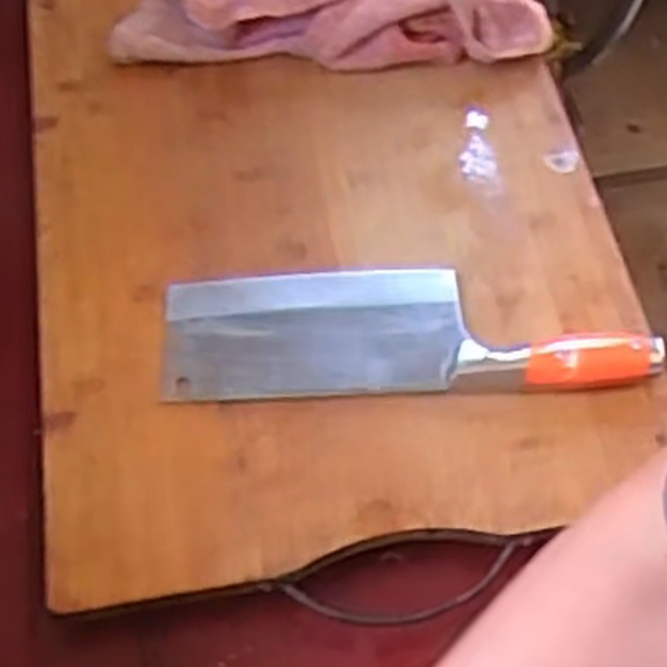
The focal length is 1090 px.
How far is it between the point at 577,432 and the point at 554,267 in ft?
0.379

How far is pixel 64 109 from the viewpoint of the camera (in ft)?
2.425

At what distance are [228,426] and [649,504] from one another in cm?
31.3

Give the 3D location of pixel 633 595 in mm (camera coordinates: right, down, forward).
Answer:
(99, 86, 353)

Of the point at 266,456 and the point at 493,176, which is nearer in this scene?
the point at 266,456

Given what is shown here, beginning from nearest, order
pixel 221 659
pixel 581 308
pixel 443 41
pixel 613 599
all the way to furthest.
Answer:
pixel 613 599 < pixel 221 659 < pixel 581 308 < pixel 443 41

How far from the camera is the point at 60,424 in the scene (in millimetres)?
616

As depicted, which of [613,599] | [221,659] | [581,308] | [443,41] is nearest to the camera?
[613,599]

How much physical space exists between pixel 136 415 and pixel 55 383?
1.96 inches

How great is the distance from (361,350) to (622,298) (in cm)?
16.9

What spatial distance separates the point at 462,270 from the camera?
67.9cm

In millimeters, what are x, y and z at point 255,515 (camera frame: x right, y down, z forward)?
(-42, 98, 593)

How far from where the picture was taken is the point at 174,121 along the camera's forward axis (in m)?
0.730

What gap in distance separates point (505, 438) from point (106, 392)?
23.0 cm

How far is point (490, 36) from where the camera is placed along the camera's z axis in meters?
0.744

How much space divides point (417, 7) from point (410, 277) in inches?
7.77

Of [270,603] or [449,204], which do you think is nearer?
[270,603]

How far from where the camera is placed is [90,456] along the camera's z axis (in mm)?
610

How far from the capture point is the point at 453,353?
630 millimetres

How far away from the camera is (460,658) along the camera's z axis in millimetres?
385

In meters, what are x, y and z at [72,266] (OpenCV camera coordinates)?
(-0.159, -0.041, 0.677)

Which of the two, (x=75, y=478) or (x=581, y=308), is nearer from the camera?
(x=75, y=478)

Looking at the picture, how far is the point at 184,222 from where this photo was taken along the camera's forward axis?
0.700 metres
